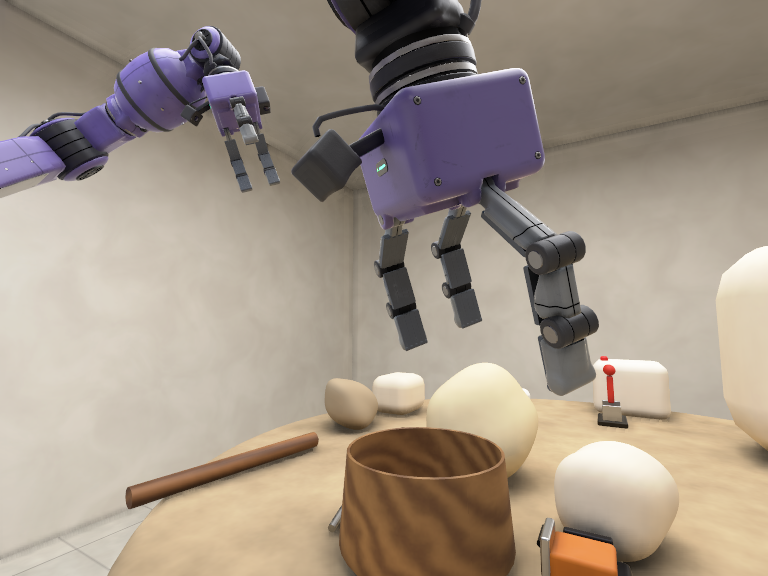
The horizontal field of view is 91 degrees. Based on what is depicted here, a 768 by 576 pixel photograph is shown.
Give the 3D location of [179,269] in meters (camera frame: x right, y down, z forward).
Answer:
(-1.377, -0.125, 2.541)

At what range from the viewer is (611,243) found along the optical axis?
306.4cm

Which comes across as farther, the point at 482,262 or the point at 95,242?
the point at 482,262

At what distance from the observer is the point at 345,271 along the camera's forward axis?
165.32 inches

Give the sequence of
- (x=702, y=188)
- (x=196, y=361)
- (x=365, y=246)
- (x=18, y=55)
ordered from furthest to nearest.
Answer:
(x=365, y=246) → (x=702, y=188) → (x=196, y=361) → (x=18, y=55)

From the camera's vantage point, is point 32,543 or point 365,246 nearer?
point 32,543

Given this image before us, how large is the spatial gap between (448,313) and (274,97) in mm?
2367

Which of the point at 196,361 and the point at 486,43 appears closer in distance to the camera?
the point at 486,43

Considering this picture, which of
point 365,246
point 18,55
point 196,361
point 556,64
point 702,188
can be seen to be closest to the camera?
point 18,55

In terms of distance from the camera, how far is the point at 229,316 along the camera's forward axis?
2.863 m

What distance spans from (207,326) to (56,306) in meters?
0.879

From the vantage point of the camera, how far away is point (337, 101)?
267.7 centimetres

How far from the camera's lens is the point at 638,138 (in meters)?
3.034

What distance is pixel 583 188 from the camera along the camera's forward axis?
3.203 m

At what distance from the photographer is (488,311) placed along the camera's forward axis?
11.527 feet

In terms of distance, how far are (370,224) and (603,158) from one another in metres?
2.303

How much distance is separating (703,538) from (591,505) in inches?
8.32

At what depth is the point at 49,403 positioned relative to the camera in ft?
6.276

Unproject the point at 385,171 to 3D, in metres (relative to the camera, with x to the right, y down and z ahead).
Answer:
(0.001, -0.067, 0.219)

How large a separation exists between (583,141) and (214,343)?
134.35 inches

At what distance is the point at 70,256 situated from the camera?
79.56 inches

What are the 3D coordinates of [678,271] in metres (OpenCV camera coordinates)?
(2.209, -0.124, 2.830)

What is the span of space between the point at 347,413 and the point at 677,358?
2.858 m
